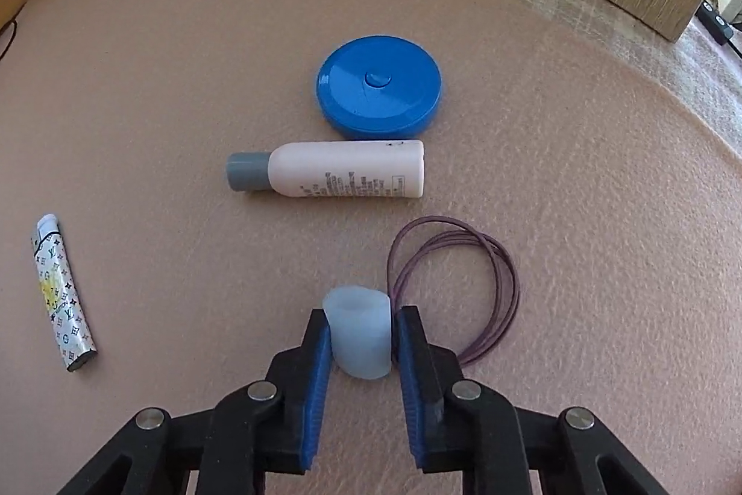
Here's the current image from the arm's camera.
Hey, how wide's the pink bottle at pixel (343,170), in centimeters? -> 2 cm
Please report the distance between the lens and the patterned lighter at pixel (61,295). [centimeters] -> 13 cm
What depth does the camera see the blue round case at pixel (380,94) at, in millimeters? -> 137 mm
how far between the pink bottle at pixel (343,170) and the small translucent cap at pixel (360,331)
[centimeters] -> 5 cm
